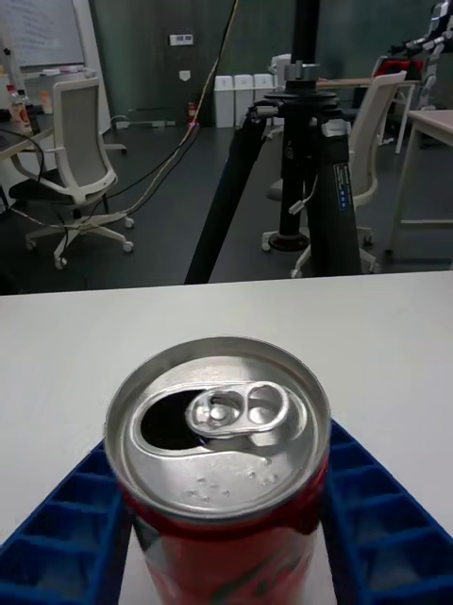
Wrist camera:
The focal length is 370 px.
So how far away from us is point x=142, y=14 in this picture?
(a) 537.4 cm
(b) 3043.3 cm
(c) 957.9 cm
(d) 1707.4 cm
(a)
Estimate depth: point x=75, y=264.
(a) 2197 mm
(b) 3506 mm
(a)
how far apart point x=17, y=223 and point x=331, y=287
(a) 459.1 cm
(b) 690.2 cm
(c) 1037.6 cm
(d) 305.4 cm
(d)
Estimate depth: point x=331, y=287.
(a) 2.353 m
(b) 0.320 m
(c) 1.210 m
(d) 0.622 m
(b)
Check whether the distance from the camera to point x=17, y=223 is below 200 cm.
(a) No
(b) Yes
(a)
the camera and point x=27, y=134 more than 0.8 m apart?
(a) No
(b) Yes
(b)
